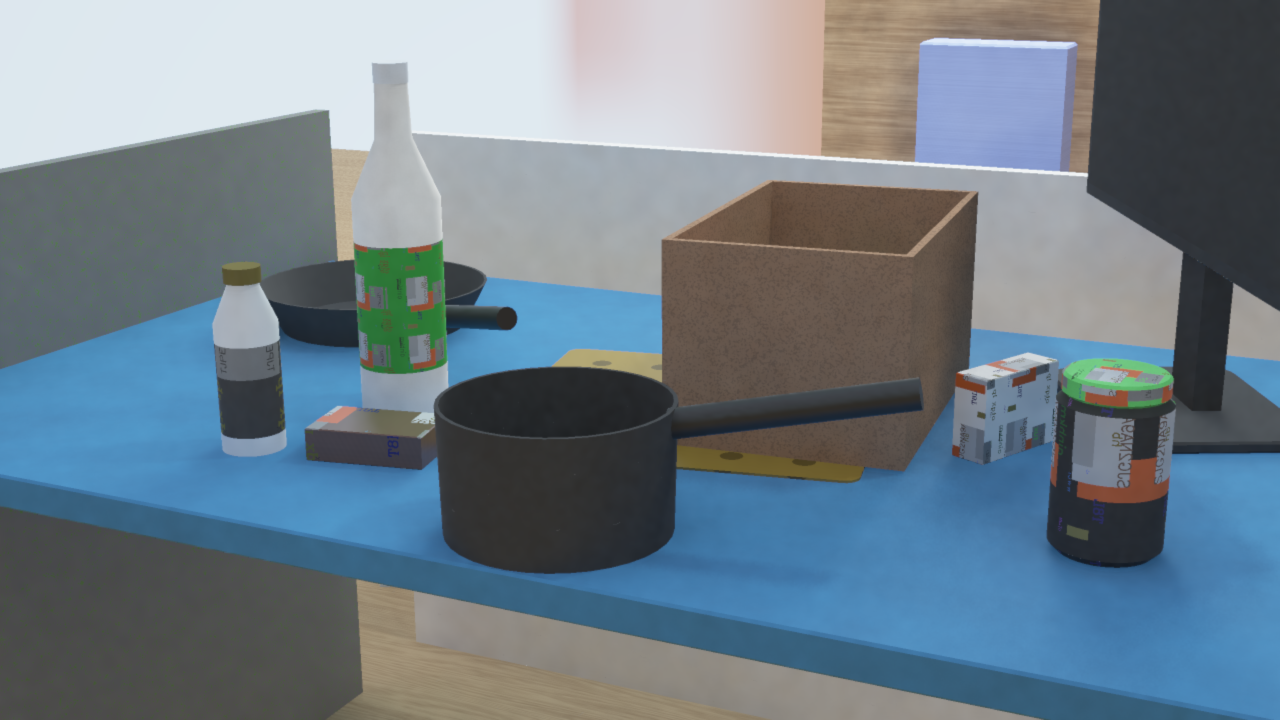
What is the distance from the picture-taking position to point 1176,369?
1.403 metres

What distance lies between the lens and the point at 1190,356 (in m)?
1.369

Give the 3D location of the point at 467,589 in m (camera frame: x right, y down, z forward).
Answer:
(-0.116, 0.155, 1.086)

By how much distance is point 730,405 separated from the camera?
108.8cm

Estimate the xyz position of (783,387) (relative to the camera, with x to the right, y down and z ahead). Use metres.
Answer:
(0.113, 0.022, 1.266)

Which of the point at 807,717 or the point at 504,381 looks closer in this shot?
the point at 504,381

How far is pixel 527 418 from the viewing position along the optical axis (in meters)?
1.204

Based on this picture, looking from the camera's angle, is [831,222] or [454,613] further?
[454,613]

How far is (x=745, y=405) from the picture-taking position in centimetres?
108.4

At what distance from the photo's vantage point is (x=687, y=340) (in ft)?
4.215

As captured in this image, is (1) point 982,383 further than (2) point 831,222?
No

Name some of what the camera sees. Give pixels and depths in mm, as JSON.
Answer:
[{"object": "box", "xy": [373, 438], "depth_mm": 1266}]

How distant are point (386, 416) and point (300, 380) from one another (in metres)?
0.227

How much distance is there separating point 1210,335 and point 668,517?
531 millimetres

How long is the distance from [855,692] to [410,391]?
898 mm

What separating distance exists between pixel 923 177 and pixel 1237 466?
659 mm

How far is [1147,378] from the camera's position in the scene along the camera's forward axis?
1054mm

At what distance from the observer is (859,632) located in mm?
979
